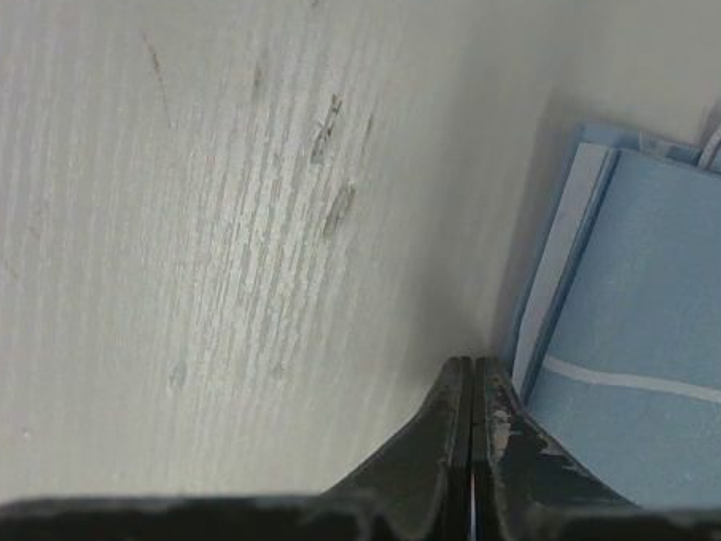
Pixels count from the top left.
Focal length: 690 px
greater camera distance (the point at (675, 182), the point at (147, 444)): The point at (147, 444)
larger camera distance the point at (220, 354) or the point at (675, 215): The point at (220, 354)
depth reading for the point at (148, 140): 139 mm
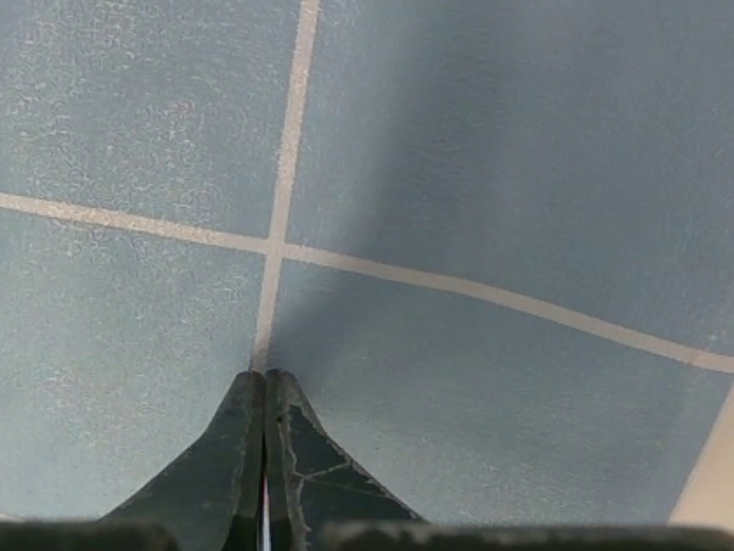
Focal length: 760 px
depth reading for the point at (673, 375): 146 mm
